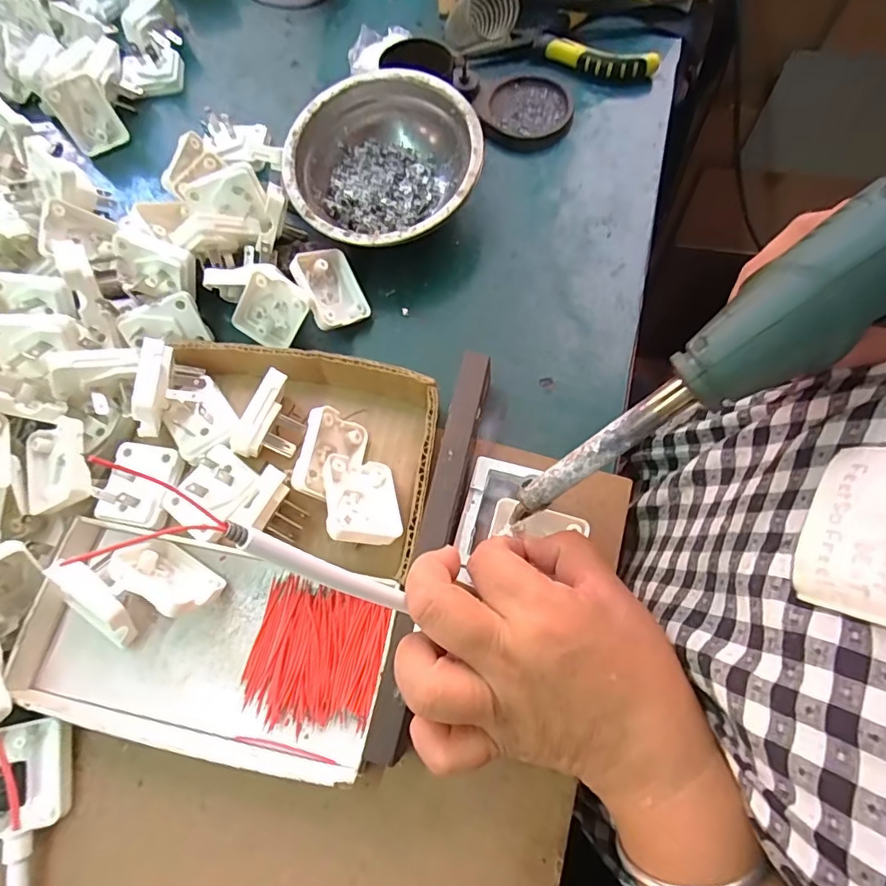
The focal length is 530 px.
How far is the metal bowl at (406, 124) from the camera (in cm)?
35.9
